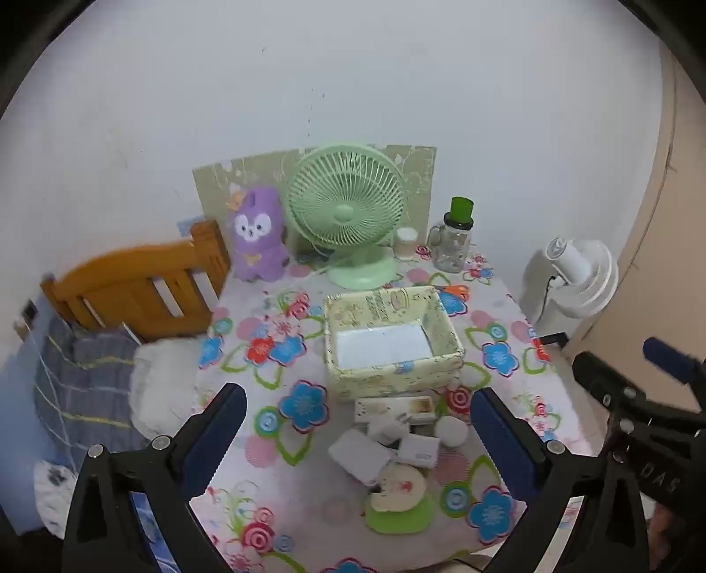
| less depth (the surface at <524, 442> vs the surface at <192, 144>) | surface at <524, 442> |
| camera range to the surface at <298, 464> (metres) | 0.346 |
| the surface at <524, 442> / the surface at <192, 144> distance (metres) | 0.723 |
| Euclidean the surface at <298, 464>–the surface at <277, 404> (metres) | 0.109 |
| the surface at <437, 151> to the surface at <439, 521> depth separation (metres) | 0.283 |
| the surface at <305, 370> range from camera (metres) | 0.463 |
